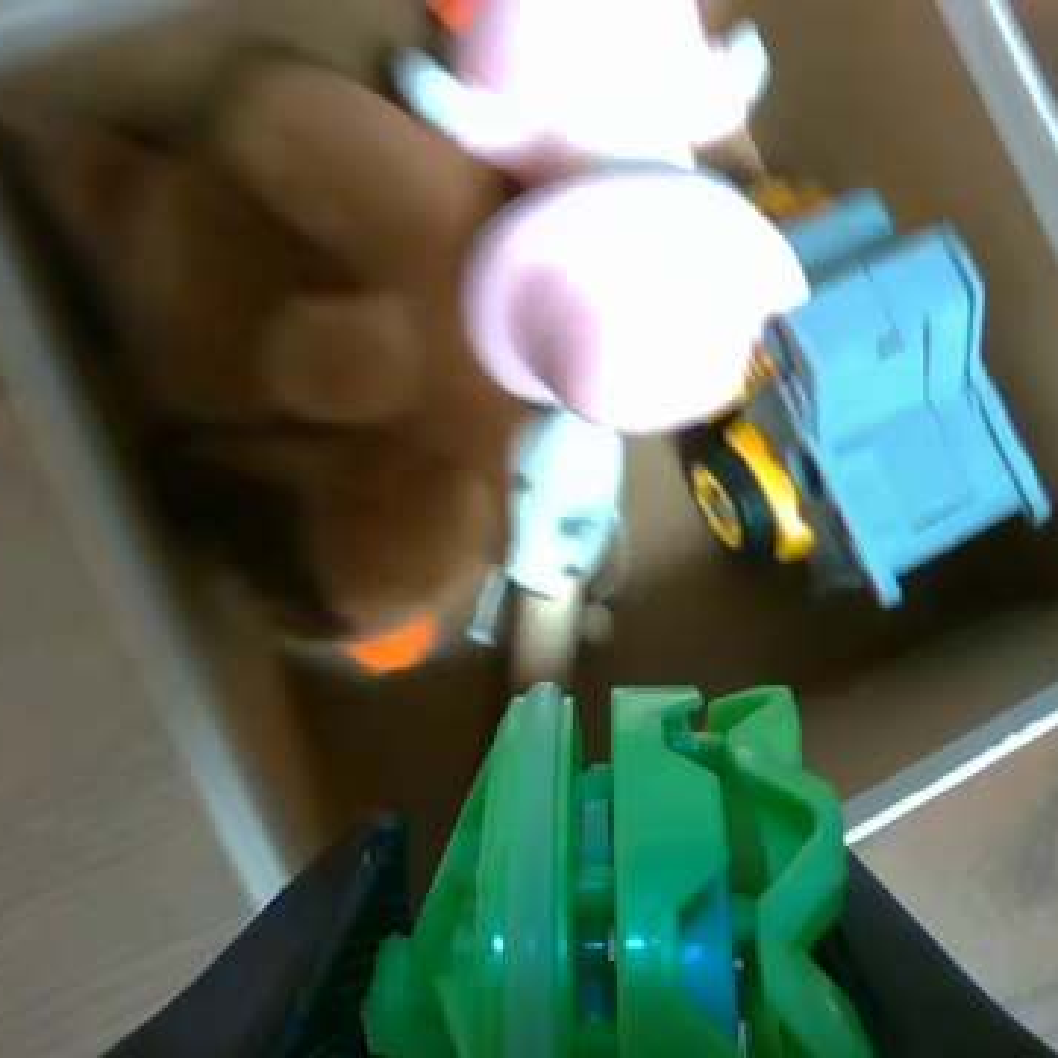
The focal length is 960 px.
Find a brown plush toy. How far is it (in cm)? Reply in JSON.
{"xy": [268, 239], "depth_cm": 16.4}
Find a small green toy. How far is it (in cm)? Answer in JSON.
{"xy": [636, 900], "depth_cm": 6.9}
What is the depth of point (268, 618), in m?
0.187
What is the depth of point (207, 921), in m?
0.241
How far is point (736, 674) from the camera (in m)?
0.264
